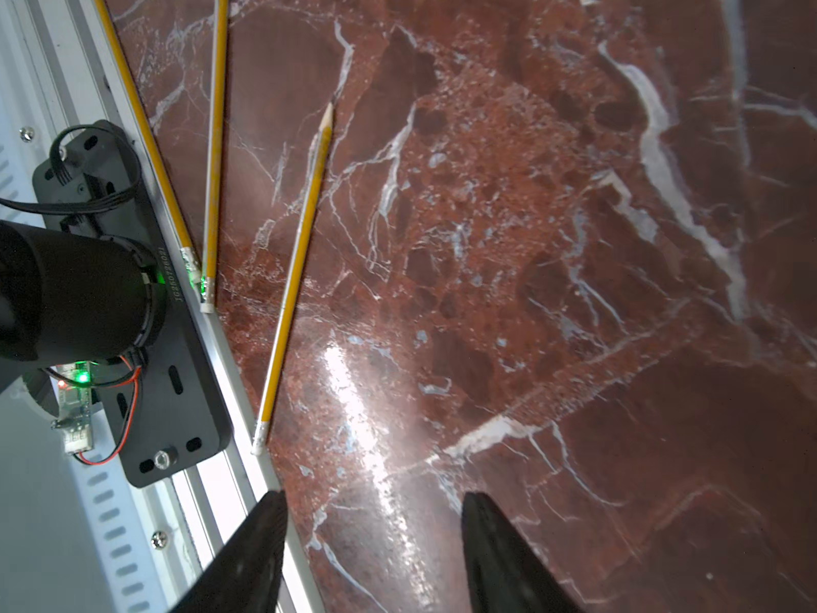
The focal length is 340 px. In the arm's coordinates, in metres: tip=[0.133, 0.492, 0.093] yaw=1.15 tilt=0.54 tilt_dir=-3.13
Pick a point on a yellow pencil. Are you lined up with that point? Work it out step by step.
Yellow pencil: at (297, 260)
Going straight down, the gripper lands at: (414, 420)
Gap right in the image ≈ -0.063 m
Gap up in the image ≈ 0.076 m
Image right, in the arm's axes = (cos(yaw), sin(yaw)) = (cos(1.15), sin(1.15)) = (0.408, 0.913)
Image up, in the arm's axes = (-sin(yaw), cos(yaw)) = (-0.913, 0.408)
Move = gap right × image right + gap up × image up = -0.063 × (0.408, 0.913) + 0.076 × (-0.913, 0.408) = (-0.095, -0.027) m
New position = tip + move = (0.133, 0.492) + (-0.095, -0.027) = (0.038, 0.465) m
Length of the move = √((-0.095)² + (-0.027)²) = 0.099 m
Lined up (within 0.02 m)? 0.099 ≥ 0.02, so no
